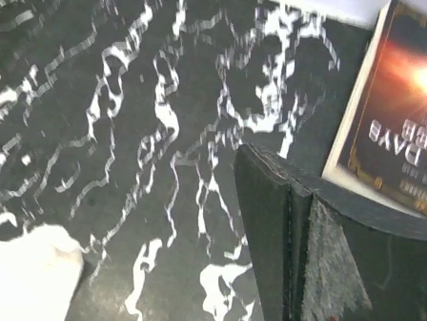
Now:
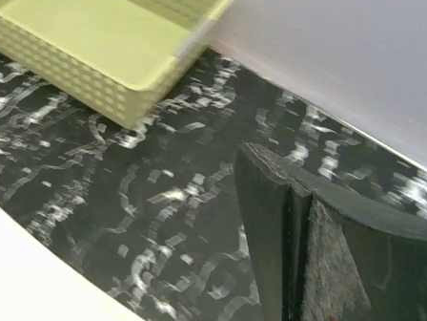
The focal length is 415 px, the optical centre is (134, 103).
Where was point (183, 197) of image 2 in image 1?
[16, 96]
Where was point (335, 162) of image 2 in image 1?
[183, 16]
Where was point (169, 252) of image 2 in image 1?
[3, 159]
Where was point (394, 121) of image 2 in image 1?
out of view
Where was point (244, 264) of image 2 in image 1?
[91, 148]
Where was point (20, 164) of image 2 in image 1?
out of view
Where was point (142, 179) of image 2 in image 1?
out of view
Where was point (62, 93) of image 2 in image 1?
out of view
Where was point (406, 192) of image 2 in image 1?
[262, 28]
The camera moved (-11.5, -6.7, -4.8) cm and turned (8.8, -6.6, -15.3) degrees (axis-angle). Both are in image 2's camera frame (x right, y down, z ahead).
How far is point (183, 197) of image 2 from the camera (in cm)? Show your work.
Match in image 1: (16, 96)
Lens distortion: small
With the camera's turn undone = (16, 96) rotated by (-8.8, 6.6, 15.3) degrees = (63, 135)
Shift in x = 63 - 183 = -120 px
Pixels from centre = 63 - 134 = -71 px
Depth = (focal length · move right - pixels from centre · move ahead) / shift = (415 · (-11.5) - (-71) · (-4.8)) / (-120) = (-4772.5 - 340.8) / (-120) = -5113.3 / (-120) = 42.6 cm
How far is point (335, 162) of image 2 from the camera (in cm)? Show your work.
Match in image 1: (183, 16)
Lens distortion: small
With the camera's turn undone = (183, 16) rotated by (-8.8, 6.6, 15.3) degrees = (244, 101)
Shift in x = 244 - 335 = -91 px
Pixels from centre = 244 - 134 = 110 px
Depth = (focal length · move right - pixels from centre · move ahead) / shift = (415 · (-11.5) - 110 · (-4.8)) / (-91) = (-4772.5 - (-528)) / (-91) = -4244.5 / (-91) = 46.6 cm
